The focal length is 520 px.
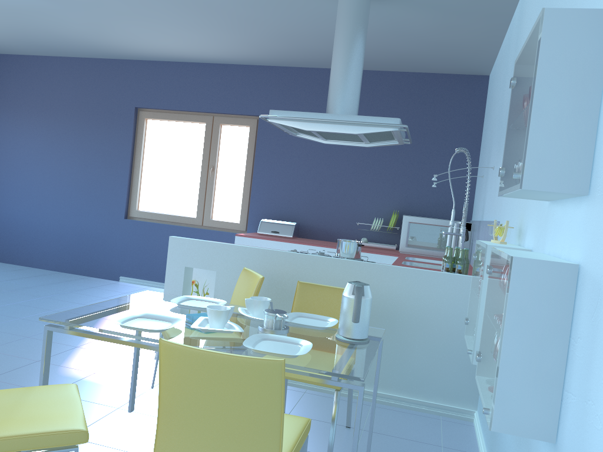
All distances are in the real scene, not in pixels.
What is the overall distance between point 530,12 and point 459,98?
7.73ft

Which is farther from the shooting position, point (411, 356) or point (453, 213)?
point (453, 213)

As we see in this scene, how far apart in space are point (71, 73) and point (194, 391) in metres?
5.68

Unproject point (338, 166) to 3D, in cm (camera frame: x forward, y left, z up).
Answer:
(529, -38, 61)

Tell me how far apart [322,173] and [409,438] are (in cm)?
319

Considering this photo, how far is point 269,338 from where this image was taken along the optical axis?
6.14 feet

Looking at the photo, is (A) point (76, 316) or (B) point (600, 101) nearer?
(B) point (600, 101)

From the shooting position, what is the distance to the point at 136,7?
4126mm

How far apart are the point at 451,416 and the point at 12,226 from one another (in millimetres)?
5554

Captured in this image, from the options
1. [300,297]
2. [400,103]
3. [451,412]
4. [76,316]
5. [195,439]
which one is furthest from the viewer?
[400,103]

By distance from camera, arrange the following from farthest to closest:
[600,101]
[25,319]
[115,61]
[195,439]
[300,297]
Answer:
[115,61]
[25,319]
[300,297]
[195,439]
[600,101]

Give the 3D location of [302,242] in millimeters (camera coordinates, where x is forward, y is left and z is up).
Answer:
(4830, -8, -150)

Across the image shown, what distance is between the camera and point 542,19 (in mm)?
1293

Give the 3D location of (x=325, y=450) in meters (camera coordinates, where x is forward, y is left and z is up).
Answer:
(2.36, -0.11, -1.02)

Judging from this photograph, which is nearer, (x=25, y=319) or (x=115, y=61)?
(x=25, y=319)

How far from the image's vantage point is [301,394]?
9.95 feet

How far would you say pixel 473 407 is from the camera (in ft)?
9.51

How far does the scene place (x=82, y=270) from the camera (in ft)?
19.8

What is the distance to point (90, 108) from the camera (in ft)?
19.6

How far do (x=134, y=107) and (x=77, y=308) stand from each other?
4.26m

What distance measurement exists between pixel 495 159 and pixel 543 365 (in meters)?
2.46

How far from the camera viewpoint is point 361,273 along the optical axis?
3.04m

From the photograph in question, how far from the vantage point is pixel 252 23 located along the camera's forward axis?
4.21 m
